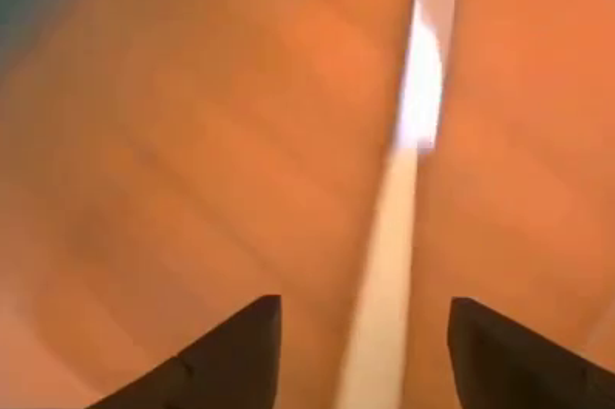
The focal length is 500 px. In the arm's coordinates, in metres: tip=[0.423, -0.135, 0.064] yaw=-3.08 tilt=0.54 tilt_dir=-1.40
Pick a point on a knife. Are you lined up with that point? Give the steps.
Knife: at (388, 284)
Where the gripper would land: (369, 318)
Error right in the image ≈ 0.007 m
Error up in the image ≈ 0.012 m
Image right, in the arm's axes = (cos(yaw), sin(yaw)) = (cos(-3.08), sin(-3.08)) = (-0.998, -0.062)
Image up, in the arm's axes = (-sin(yaw), cos(yaw)) = (0.062, -0.998)
Move = error right × image right + error up × image up = 0.007 × (-0.998, -0.062) + 0.012 × (0.062, -0.998) = (-0.006, -0.012) m
Goal = tip + move = (0.423, -0.135) + (-0.006, -0.012) = (0.417, -0.147) m
Distance to move = √((-0.006)² + (-0.012)²) = 0.013 m
Lined up (within 0.02 m)? 0.013 < 0.02, so yes
